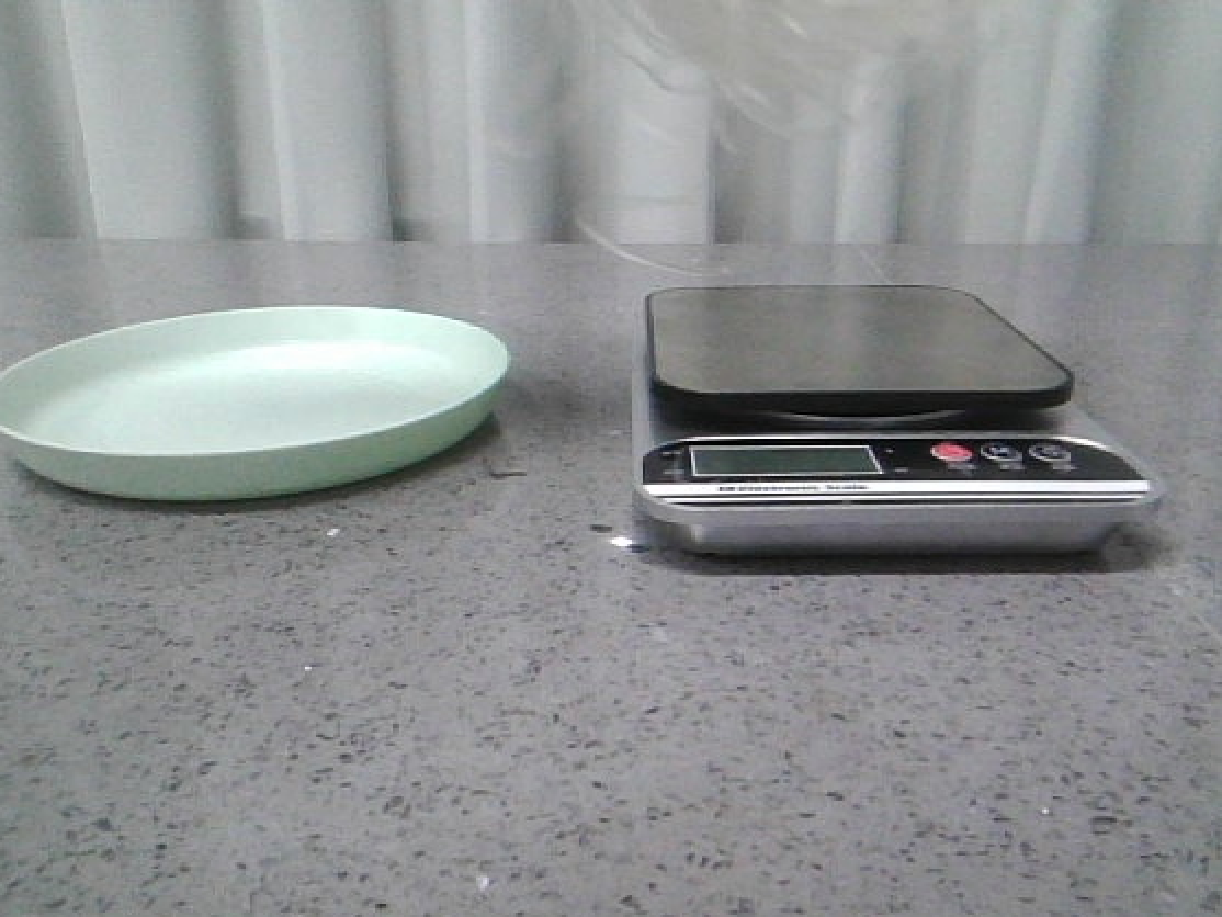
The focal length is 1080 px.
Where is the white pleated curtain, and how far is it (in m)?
(71, 121), 0.827 m
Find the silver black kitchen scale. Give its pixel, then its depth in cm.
(828, 402), 33.1 cm
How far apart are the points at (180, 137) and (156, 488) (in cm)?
52.7
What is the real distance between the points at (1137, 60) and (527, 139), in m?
0.446
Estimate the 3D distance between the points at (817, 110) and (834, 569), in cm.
58.4
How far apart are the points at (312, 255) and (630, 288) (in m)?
0.229
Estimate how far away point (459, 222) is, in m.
0.818
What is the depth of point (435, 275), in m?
0.837
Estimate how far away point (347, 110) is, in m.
0.739
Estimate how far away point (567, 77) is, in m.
0.795
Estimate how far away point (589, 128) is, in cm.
81.2
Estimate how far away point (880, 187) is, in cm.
74.9
